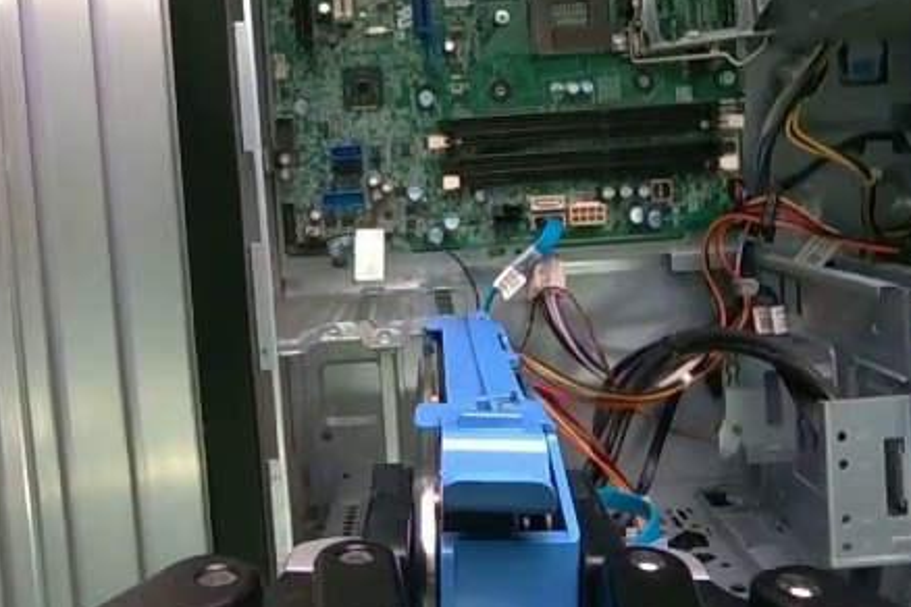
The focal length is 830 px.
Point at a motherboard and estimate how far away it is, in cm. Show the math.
Position in the image: (514, 9)
Opposite edges: (268, 25), (758, 2)
Apparent size = √((758 - 268)² + (25 - 2)²) = 491 px
Real size ≈ 24.6 cm
Distance from the camera = focal length · real size / apparent size = 830 · 24.6 / 491 = 41.6 cm
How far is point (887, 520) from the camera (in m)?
0.288
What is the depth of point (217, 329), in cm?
27.9
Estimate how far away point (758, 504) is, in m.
0.435
